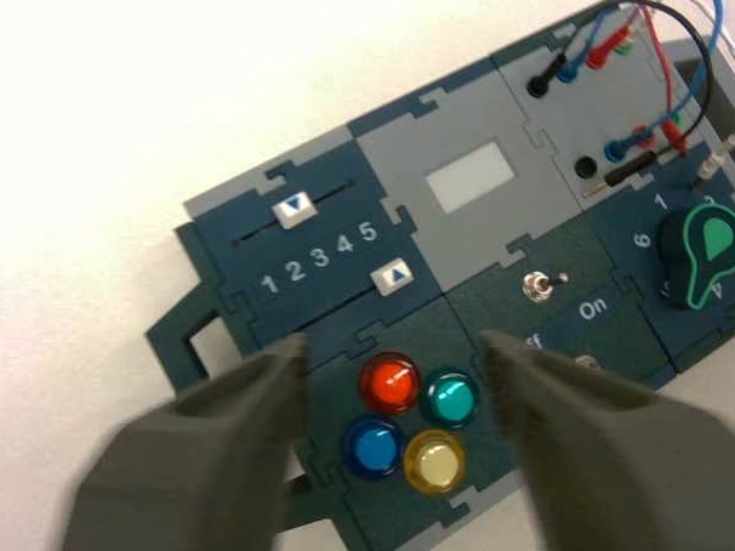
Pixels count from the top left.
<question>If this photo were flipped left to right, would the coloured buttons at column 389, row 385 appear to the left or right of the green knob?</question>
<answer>Right</answer>
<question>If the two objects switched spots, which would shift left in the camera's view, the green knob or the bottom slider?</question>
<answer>The green knob</answer>
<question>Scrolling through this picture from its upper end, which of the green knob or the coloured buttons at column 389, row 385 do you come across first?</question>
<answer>The green knob</answer>
